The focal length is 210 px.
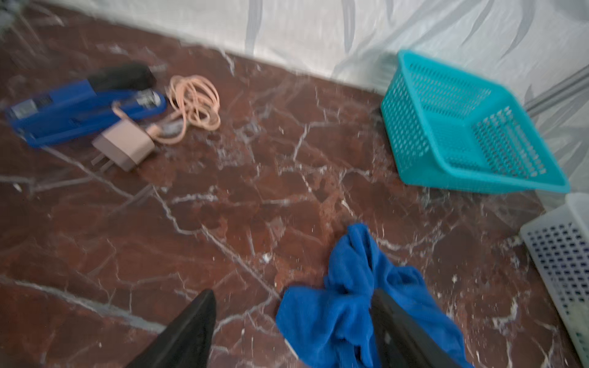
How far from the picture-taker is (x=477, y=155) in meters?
0.524

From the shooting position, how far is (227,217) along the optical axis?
0.278m

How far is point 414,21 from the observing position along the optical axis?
0.412 meters

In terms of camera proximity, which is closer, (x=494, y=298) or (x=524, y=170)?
(x=494, y=298)

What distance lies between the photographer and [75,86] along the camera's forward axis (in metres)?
0.236

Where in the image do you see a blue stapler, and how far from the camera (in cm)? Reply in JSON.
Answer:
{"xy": [80, 111], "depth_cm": 24.3}

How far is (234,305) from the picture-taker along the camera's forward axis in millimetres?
241

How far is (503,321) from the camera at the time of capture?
0.353m

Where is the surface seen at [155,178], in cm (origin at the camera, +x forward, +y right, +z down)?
(26.9, -18.0, -0.6)

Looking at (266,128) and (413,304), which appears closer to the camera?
(413,304)

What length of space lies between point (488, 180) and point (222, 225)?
1.325 feet

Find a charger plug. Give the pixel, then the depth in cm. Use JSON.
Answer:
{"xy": [124, 149], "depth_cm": 24.4}

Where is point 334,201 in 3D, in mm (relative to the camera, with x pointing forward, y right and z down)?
(342, 68, 28)

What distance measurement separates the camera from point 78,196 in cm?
23.6

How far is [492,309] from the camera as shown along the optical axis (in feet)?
1.166

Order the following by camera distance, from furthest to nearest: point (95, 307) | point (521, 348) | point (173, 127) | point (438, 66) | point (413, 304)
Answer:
point (438, 66), point (521, 348), point (173, 127), point (413, 304), point (95, 307)

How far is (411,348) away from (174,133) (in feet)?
1.111

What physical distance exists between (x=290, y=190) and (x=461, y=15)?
0.472 metres

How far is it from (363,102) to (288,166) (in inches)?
10.22
